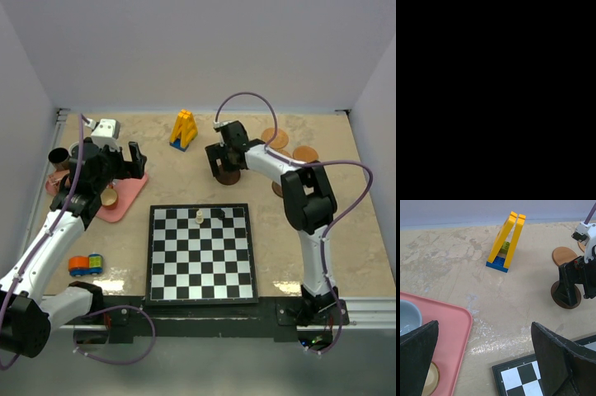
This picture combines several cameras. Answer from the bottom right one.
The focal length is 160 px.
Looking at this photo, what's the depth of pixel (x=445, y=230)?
48.5 centimetres
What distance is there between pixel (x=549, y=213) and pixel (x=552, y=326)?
42.9 centimetres
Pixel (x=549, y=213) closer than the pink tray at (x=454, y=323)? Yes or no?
No
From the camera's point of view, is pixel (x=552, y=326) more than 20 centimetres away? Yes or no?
Yes
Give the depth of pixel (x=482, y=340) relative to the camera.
36.8 centimetres
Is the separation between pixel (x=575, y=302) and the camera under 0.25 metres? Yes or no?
No
